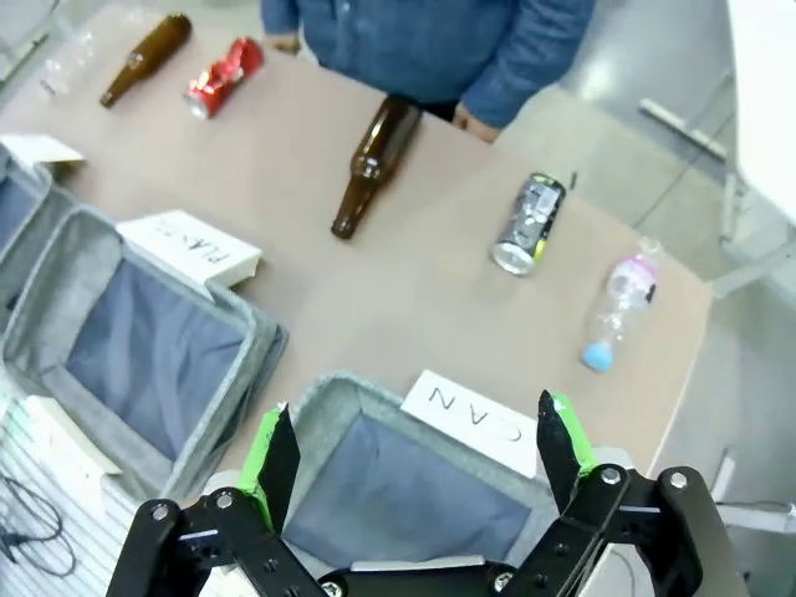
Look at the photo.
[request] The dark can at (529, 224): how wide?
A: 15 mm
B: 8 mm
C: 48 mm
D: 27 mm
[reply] C: 48 mm
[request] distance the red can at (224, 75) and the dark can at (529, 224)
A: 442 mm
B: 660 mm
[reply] A: 442 mm
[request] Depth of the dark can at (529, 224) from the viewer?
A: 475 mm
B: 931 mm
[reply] A: 475 mm
